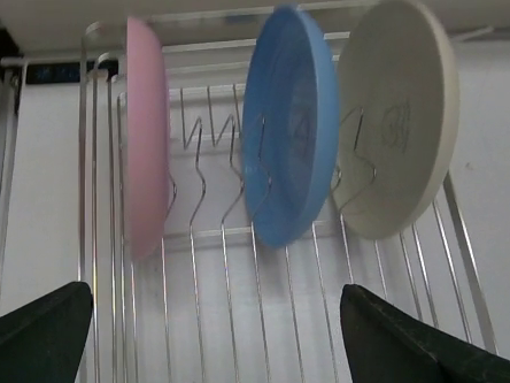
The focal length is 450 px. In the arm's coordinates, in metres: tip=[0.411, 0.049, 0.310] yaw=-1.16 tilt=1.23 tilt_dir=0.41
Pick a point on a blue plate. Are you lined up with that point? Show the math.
Blue plate: pixel (292, 98)
Where the gripper would land, going straight down: (222, 368)
Offset right in the image ≈ 0.055 m
Offset up in the image ≈ 0.193 m
Image right, in the arm's axes = (cos(yaw), sin(yaw)) = (cos(-1.16), sin(-1.16)) = (0.399, -0.917)
Image up, in the arm's axes = (-sin(yaw), cos(yaw)) = (0.917, 0.399)
Move = offset right · image right + offset up · image up = 0.055 · (0.399, -0.917) + 0.193 · (0.917, 0.399) = (0.199, 0.027) m
New position = tip + move = (0.411, 0.049) + (0.199, 0.027) = (0.610, 0.076) m
Length of the move = √(0.199² + 0.027²) = 0.201 m
Lined up (within 0.02 m)? 0.201 ≥ 0.02, so no
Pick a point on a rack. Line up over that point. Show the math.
Rack: pixel (216, 376)
Where the gripper would land, going straight down: (222, 368)
Offset right in the image ≈ -0.005 m
Offset up in the image ≈ -0.007 m
Image right, in the arm's axes = (cos(yaw), sin(yaw)) = (cos(-1.16), sin(-1.16)) = (0.399, -0.917)
Image up, in the arm's axes = (-sin(yaw), cos(yaw)) = (0.917, 0.399)
Move = offset right · image right + offset up · image up = -0.005 · (0.399, -0.917) + (-0.007) · (0.917, 0.399) = (-0.008, 0.002) m
New position = tip + move = (0.411, 0.049) + (-0.008, 0.002) = (0.403, 0.051) m
Length of the move = √((-0.008)² + 0.002²) = 0.008 m
Lined up to begin with (within 0.02 m)? 0.008 < 0.02, so yes
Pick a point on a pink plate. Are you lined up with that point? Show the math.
Pink plate: pixel (147, 198)
Where the gripper would land, going straight down: (222, 368)
Offset right in the image ≈ -0.049 m
Offset up in the image ≈ 0.097 m
Image right, in the arm's axes = (cos(yaw), sin(yaw)) = (cos(-1.16), sin(-1.16)) = (0.399, -0.917)
Image up, in the arm's axes = (-sin(yaw), cos(yaw)) = (0.917, 0.399)
Move = offset right · image right + offset up · image up = -0.049 · (0.399, -0.917) + 0.097 · (0.917, 0.399) = (0.069, 0.084) m
New position = tip + move = (0.411, 0.049) + (0.069, 0.084) = (0.480, 0.133) m
Length of the move = √(0.069² + 0.084²) = 0.109 m
Lined up (within 0.02 m)? 0.109 ≥ 0.02, so no
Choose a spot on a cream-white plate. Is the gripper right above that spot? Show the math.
Cream-white plate: pixel (396, 69)
Where the gripper would land, going straight down: (222, 368)
Offset right in the image ≈ 0.136 m
Offset up in the image ≈ 0.215 m
Image right, in the arm's axes = (cos(yaw), sin(yaw)) = (cos(-1.16), sin(-1.16)) = (0.399, -0.917)
Image up, in the arm's axes = (-sin(yaw), cos(yaw)) = (0.917, 0.399)
Move = offset right · image right + offset up · image up = 0.136 · (0.399, -0.917) + 0.215 · (0.917, 0.399) = (0.251, -0.039) m
New position = tip + move = (0.411, 0.049) + (0.251, -0.039) = (0.662, 0.010) m
Length of the move = √(0.251² + (-0.039)²) = 0.254 m
Lined up (within 0.02 m)? 0.254 ≥ 0.02, so no
